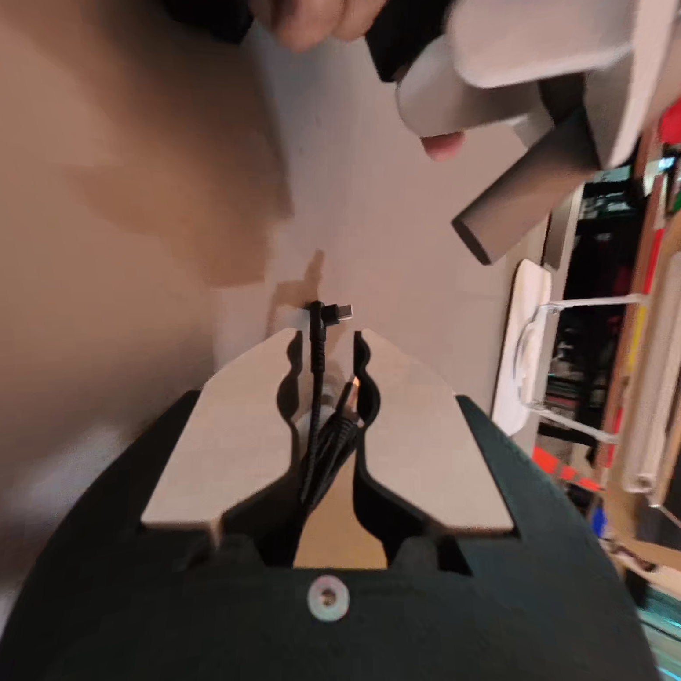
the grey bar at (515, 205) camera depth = 12.4 centimetres
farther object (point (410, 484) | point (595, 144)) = point (595, 144)
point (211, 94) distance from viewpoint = 12.8 centimetres
